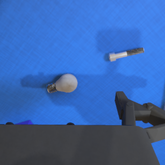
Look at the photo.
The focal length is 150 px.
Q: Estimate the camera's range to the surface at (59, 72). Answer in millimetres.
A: 225 mm.
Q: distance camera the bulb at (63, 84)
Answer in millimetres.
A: Roughly 206 mm.
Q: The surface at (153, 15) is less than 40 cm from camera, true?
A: Yes
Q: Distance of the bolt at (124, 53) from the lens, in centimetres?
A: 20.0 cm, roughly.
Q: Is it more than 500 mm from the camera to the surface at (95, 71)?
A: No
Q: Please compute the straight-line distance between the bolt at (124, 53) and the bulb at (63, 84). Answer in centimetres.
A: Around 9.2 cm.
